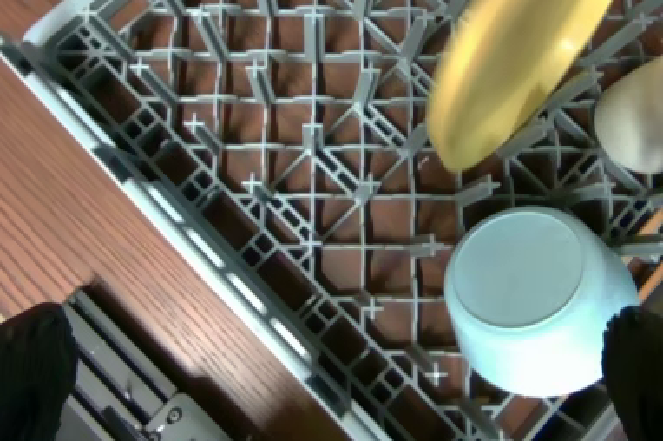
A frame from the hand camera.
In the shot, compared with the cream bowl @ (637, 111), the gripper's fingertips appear lower.
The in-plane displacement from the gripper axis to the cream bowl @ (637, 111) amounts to 19.8 cm right and 7.2 cm down.
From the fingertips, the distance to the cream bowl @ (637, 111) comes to 34.0 cm.
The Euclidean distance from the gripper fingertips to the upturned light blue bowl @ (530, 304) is 26.4 cm.
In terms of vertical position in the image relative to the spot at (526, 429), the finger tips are further up.
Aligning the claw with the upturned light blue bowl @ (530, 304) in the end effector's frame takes 11.3 cm right and 15.6 cm down.
